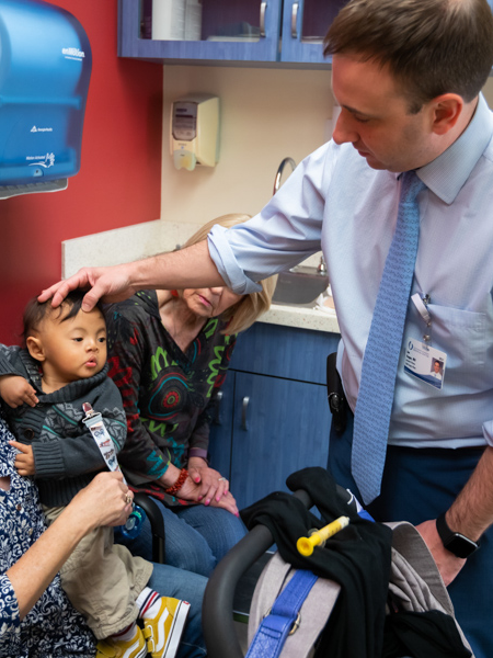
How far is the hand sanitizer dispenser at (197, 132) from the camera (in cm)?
282.0
